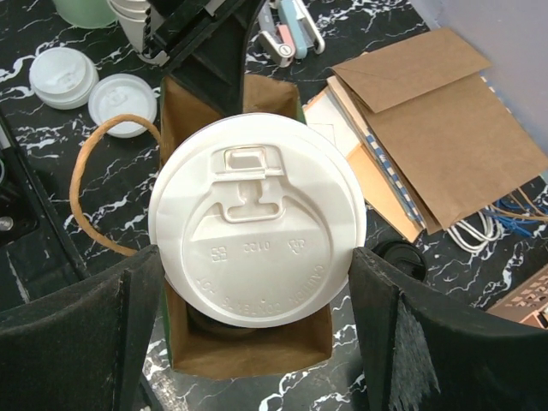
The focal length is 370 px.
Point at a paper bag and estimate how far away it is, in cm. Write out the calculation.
Location: (467, 156)
Edges: (398, 43), (492, 201)
Span in the image = √((492 - 398)² + (201 - 43)²) = 184 px
Actual span ≈ 30.7 cm
Distance from the camera = focal length × actual span / span in the image = 370 × 30.7 / 184 = 61.7 cm
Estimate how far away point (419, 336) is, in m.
0.08
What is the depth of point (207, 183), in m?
0.13
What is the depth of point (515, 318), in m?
0.49
